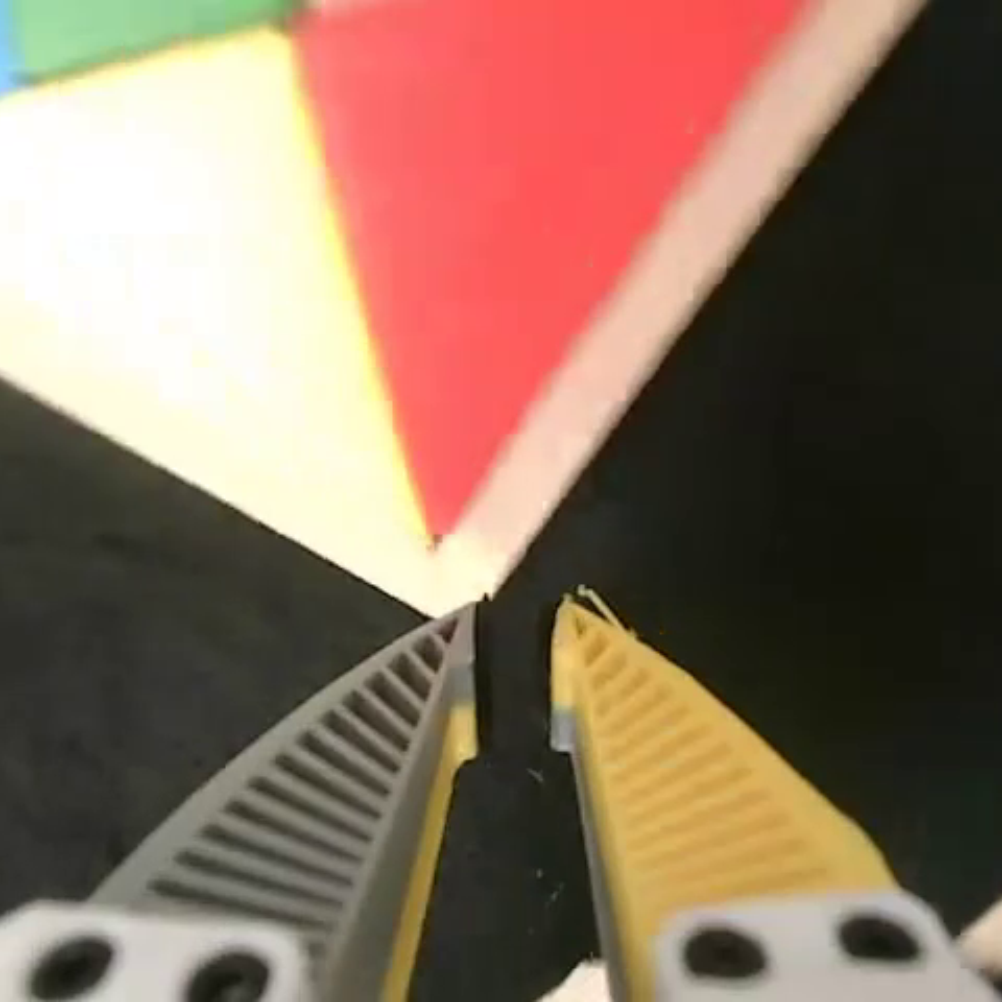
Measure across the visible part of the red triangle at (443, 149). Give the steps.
True size: about 4.9 cm
Opposite edges: (298, 51), (621, 270)
Size in pixels = sqrt((621 - 298)^2 + (270 - 51)^2) = 390 px
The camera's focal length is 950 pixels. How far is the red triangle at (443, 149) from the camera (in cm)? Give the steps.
Depth = focal length * true size / size in pixels = 950 * 4.9 / 390 = 11.9 cm
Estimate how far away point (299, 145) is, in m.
0.12
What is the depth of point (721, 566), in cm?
14.2
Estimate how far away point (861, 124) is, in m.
0.12
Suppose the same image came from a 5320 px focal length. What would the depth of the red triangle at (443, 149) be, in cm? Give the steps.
Depth = focal length * true size / size in pixels = 5320 * 4.9 / 390 = 66.8 cm
